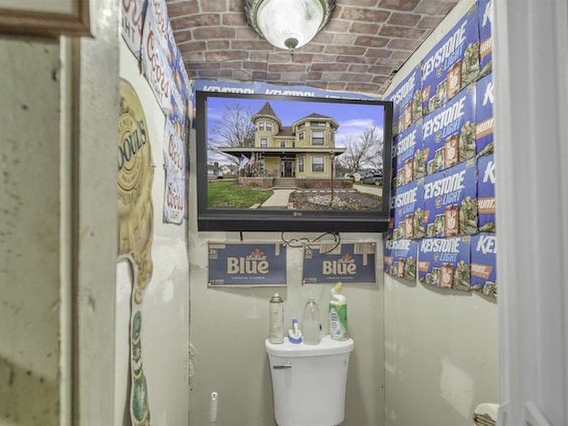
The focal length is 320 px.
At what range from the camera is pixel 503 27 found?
0.49 m

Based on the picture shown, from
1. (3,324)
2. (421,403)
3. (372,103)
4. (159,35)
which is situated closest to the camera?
(3,324)

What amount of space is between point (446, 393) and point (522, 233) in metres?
1.06

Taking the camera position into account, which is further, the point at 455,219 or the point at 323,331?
the point at 323,331

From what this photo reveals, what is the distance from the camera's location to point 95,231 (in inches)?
15.9

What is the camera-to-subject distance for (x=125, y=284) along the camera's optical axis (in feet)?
2.61

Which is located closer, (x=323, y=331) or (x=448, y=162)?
(x=448, y=162)

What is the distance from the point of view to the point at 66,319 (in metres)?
0.38

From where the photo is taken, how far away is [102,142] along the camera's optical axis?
0.41m

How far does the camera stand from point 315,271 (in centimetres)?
186

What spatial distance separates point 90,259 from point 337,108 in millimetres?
1529

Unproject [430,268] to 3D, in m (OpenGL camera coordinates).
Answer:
(0.62, -0.24, -1.34)

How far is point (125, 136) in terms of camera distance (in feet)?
2.56

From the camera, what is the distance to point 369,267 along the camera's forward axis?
1.89 meters

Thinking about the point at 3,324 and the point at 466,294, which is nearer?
the point at 3,324

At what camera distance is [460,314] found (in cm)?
116

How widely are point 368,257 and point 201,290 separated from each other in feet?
3.24

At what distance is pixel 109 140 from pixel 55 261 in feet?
0.54

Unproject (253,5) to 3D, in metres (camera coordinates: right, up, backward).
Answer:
(-0.12, 0.80, -1.23)

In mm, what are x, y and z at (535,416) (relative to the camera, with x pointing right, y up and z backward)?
(359, -290, -449)

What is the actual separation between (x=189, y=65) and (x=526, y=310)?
1751 millimetres

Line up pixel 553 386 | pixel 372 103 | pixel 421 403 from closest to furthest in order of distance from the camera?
1. pixel 553 386
2. pixel 421 403
3. pixel 372 103

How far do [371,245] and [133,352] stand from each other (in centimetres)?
141
